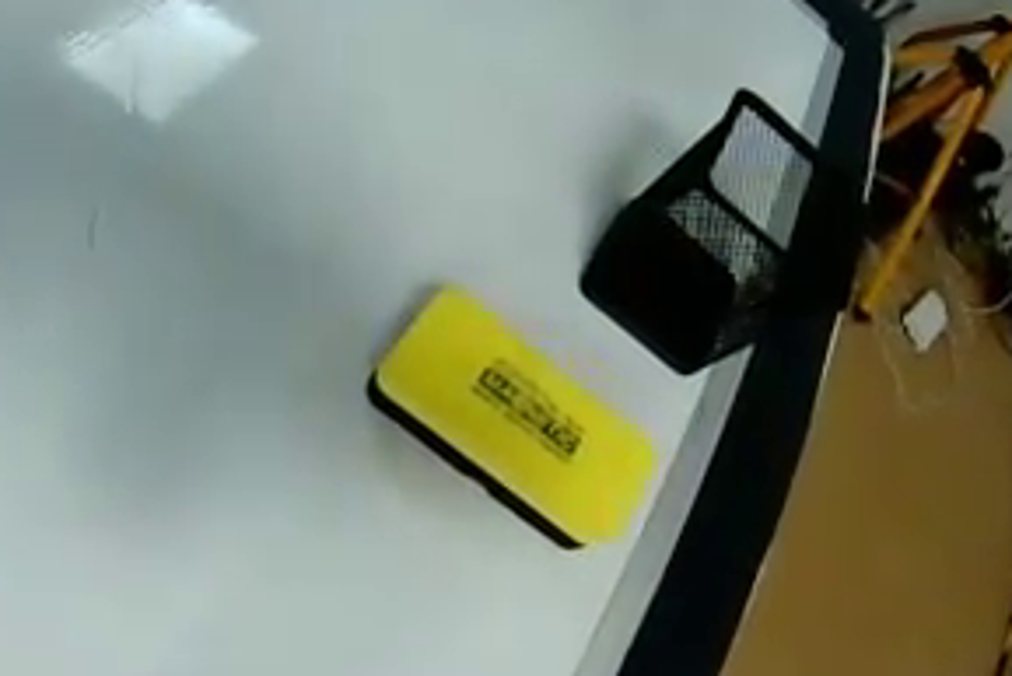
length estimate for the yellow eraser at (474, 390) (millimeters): 109
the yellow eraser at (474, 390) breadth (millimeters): 52
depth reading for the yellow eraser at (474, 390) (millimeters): 270
